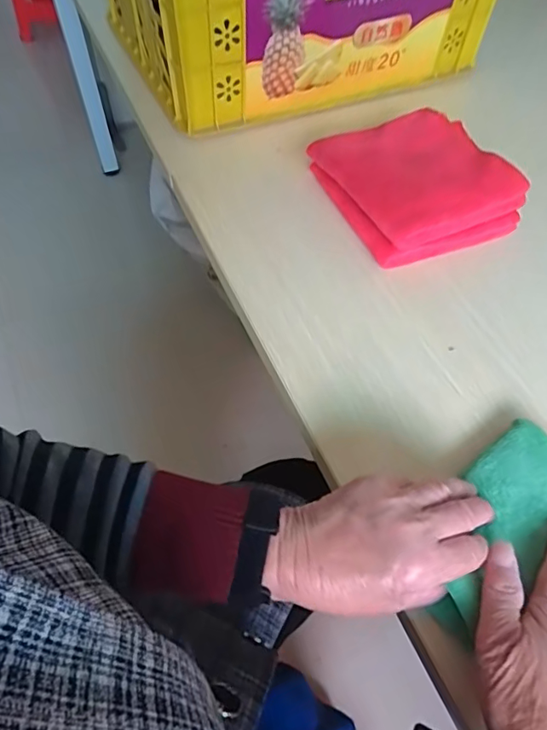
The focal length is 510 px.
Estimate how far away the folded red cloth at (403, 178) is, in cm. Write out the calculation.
Edge pixels: (344, 219), (516, 166)
Physical size ≈ 19.6 cm
Apparent size = sqrt((516 - 344)^2 + (219 - 166)^2) = 180 px
Distance from the camera = focal length * physical size / apparent size = 510 * 19.6 / 180 = 55.5 cm
